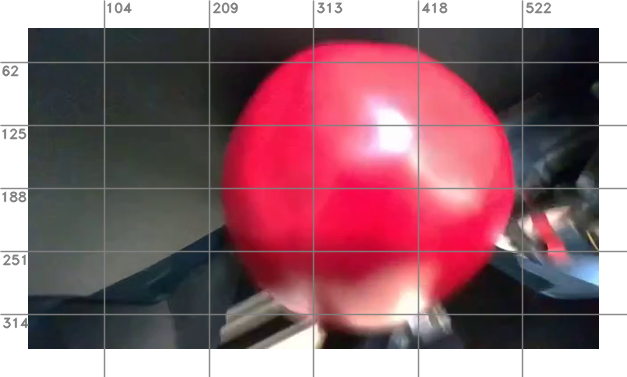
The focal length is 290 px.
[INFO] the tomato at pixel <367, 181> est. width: 7.4 cm
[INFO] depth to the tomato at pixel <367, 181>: 6.4 cm
